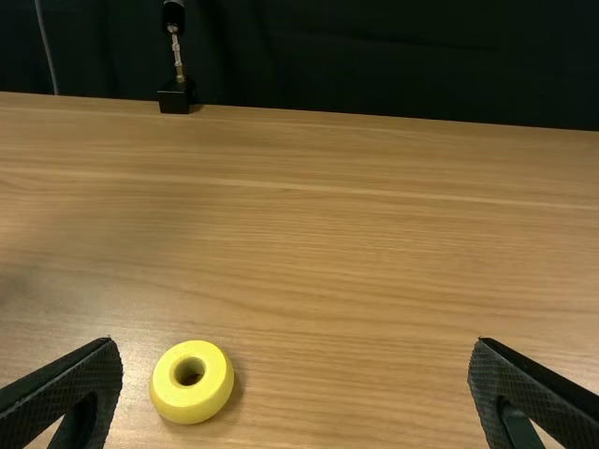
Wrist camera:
Of the spot at column 217, row 189 and the spot at column 318, row 314, the one in front from the camera's view is the spot at column 318, row 314.
Of the spot at column 387, row 398 and the spot at column 311, row 246, the one in front from the camera's view is the spot at column 387, row 398.
Of the spot at column 372, row 75 and the spot at column 222, row 398, the one in front from the camera's view is the spot at column 222, row 398.
The distance of the spot at column 318, row 314 from the spot at column 311, row 246 is about 78 mm.
The depth at the spot at column 309, row 322 is 270 mm.
Measured in 3D, the distance from the spot at column 309, row 322 to the spot at column 222, row 398 is 86 mm.
Measured in 3D, the distance from the spot at column 217, row 189 to the spot at column 387, row 398 is 273 mm.
